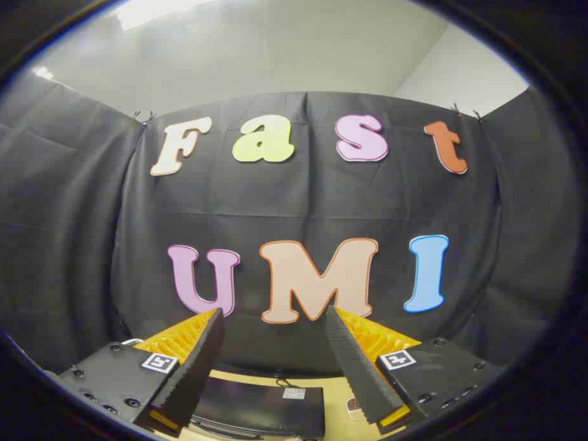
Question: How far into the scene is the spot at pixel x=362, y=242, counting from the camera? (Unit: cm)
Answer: approx. 64.4 cm

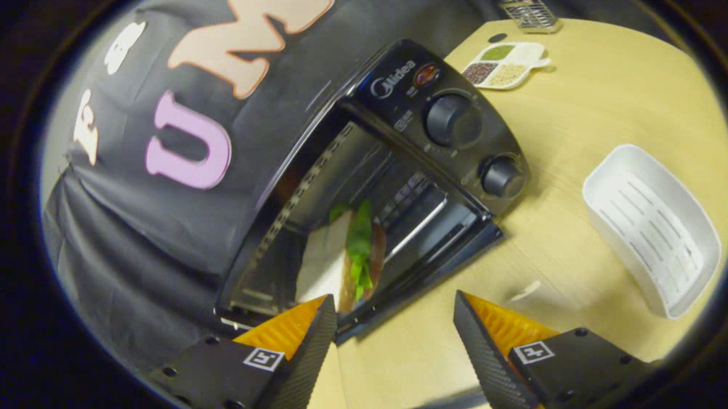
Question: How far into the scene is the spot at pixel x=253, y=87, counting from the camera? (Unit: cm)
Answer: approx. 50.2 cm

